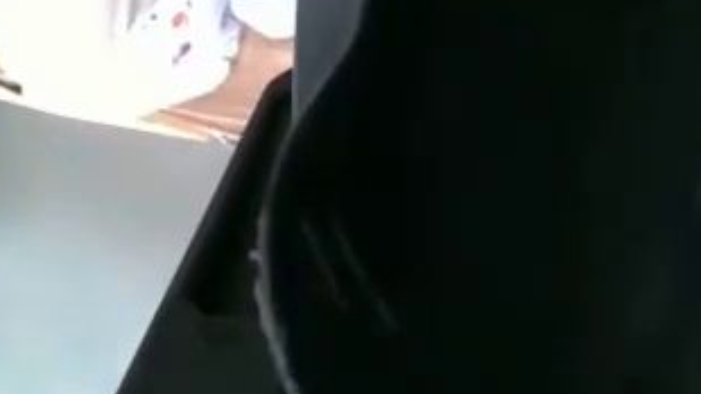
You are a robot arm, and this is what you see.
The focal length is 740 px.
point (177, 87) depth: 1.8 ft
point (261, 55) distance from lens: 1.9 ft
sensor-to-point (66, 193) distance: 5.8 ft
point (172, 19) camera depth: 1.7 ft
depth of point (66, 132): 6.0 ft
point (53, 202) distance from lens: 5.9 ft
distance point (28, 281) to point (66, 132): 1.2 ft
